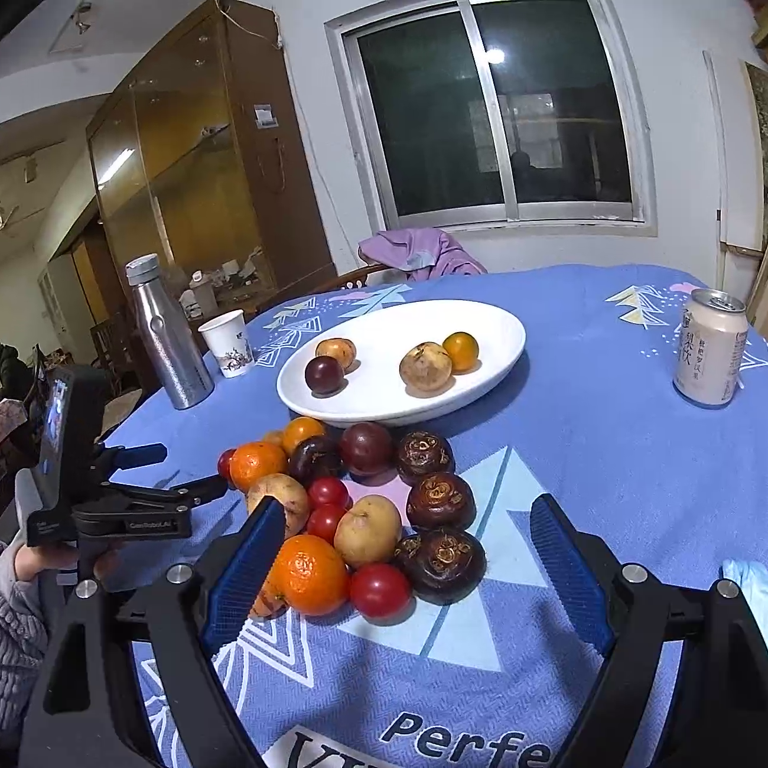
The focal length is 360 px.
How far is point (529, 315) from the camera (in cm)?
45.0
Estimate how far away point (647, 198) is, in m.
1.021
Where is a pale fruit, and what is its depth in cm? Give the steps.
Pixel: (426, 367)
Opposite edges: (408, 386), (444, 350)
Apparent size = sqrt((444 - 408)^2 + (386 - 350)^2) = 51 px
Physical size: about 4.4 cm
Distance = focal length * physical size / apparent size = 360 * 4.4 / 51 = 31.1 cm
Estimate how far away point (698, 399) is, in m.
0.242
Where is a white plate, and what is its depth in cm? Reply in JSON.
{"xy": [496, 331], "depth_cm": 38.4}
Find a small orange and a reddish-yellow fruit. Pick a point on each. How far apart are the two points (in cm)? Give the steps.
Small orange: at (461, 352), depth: about 33.3 cm
Reddish-yellow fruit: at (338, 353), depth: about 38.7 cm
Gap across the image: about 12.5 cm
Depth gap = 38.7 - 33.3 = 5.4 cm
Total distance = sqrt(gap across the image^2 + depth gap^2) = sqrt(12.5^2 + 5.4^2) = 13.6 cm
